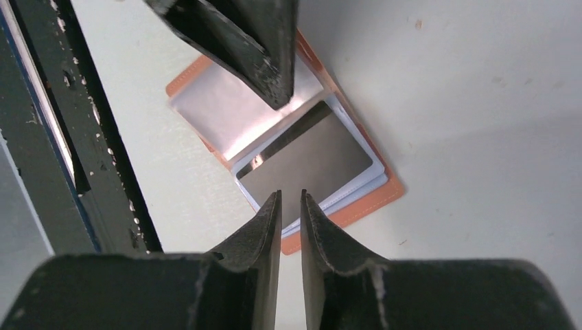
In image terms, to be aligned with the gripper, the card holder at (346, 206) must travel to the left.
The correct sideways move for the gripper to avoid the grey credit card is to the left.
